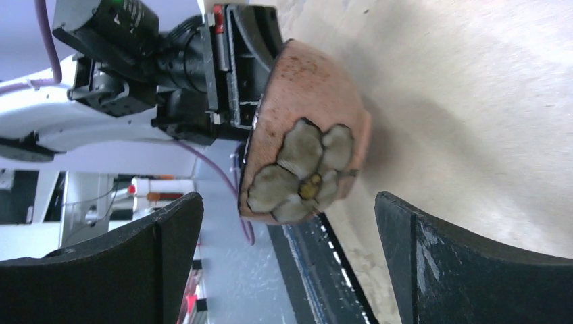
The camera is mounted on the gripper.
Input: which is nearer, the spot at (86, 26) or the spot at (340, 160)
Output: spot at (340, 160)
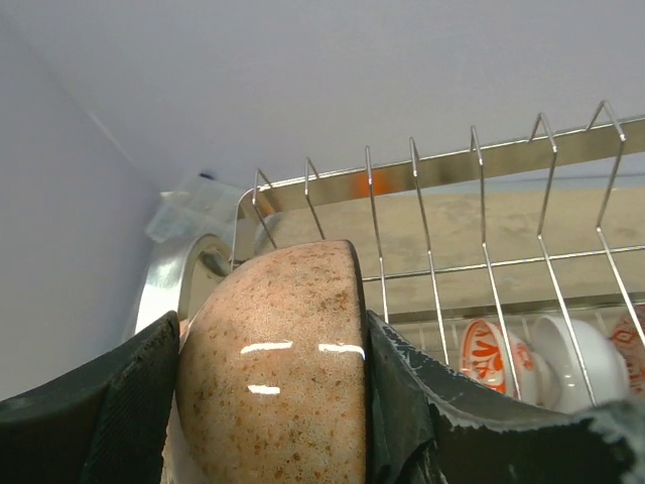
Input: which is nearer, the spot at (183, 410) or the spot at (69, 327)
Output: spot at (183, 410)
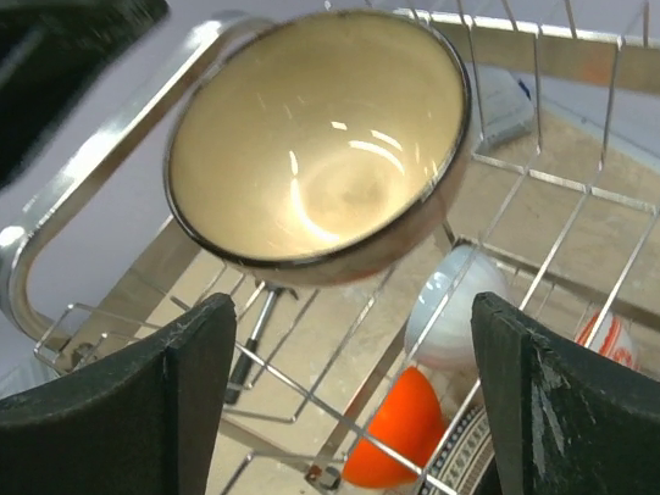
Input: which is nearer, the spot at (345, 443) or the spot at (359, 120)
Output: spot at (359, 120)
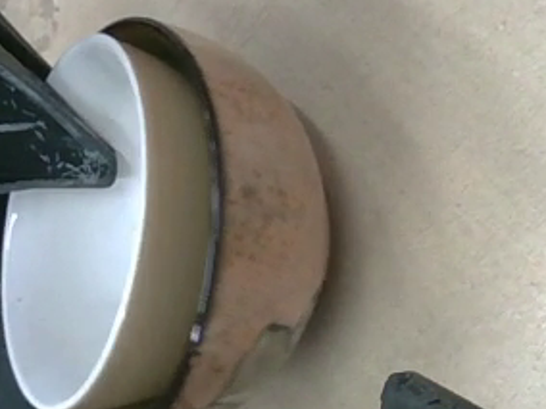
Input: which is nearer, the spot at (293, 22) or the spot at (450, 252)
Output: spot at (450, 252)
